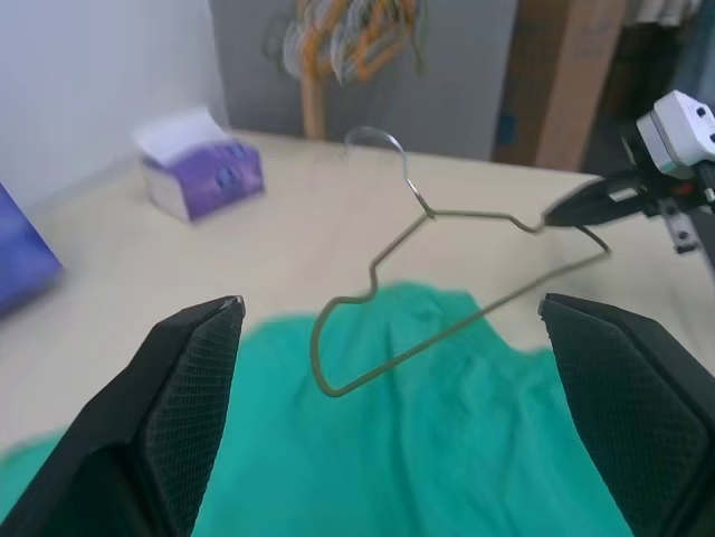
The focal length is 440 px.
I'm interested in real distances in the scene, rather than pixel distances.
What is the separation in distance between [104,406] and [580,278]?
1.423 ft

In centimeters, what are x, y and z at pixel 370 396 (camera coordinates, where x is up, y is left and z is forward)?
(-8.4, -1.0, 29.9)

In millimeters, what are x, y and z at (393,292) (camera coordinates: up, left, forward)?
(-18, -32, 381)

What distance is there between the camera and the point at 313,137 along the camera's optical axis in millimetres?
774

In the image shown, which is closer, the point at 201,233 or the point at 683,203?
the point at 683,203

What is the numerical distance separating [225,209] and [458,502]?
44.3cm

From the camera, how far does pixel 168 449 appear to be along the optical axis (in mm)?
65

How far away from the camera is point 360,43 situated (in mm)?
609

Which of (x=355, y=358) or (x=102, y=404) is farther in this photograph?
(x=355, y=358)

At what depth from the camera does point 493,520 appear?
23.0 centimetres

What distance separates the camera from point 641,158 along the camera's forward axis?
1.038 feet

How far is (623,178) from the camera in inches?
13.00

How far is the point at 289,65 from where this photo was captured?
2.005 ft

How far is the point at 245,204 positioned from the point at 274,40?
242mm

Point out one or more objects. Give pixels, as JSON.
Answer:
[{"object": "hanger", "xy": [447, 280]}]

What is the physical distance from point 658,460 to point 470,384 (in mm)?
245

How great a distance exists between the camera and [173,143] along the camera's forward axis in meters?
0.547

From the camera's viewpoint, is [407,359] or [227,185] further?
[227,185]
